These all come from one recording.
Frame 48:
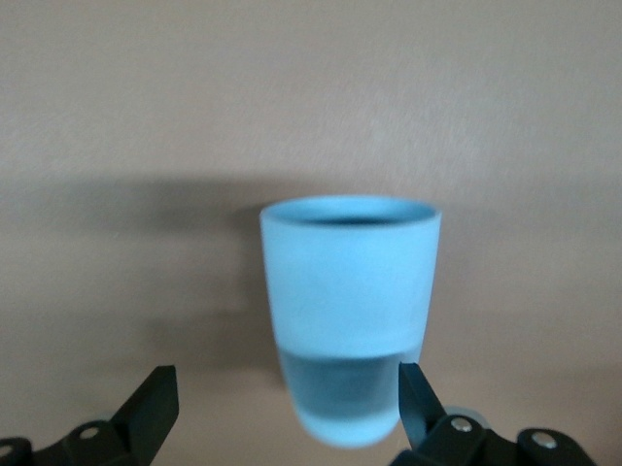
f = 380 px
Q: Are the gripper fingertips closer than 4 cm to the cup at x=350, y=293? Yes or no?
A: No.
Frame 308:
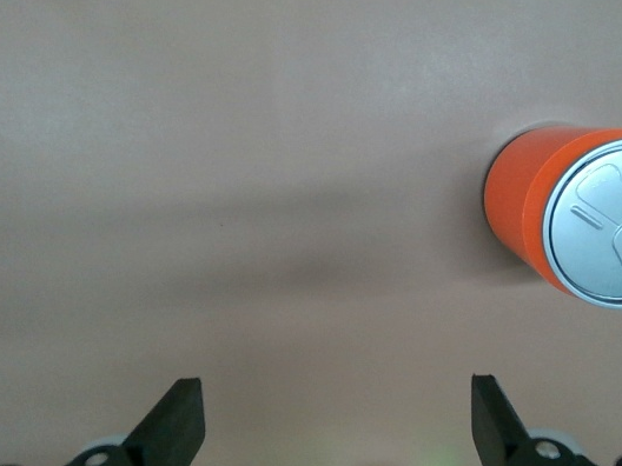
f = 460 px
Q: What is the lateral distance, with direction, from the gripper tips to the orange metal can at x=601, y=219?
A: Right: 23.2 cm.
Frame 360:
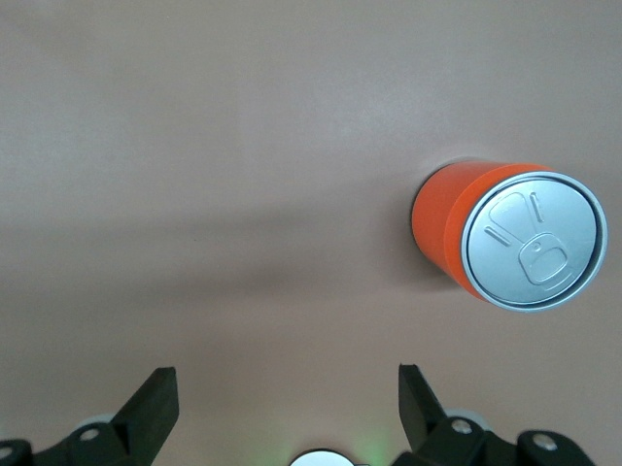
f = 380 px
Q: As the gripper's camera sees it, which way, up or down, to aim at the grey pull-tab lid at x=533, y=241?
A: Up.
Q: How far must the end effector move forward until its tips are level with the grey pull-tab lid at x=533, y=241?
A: ~26.2 cm.
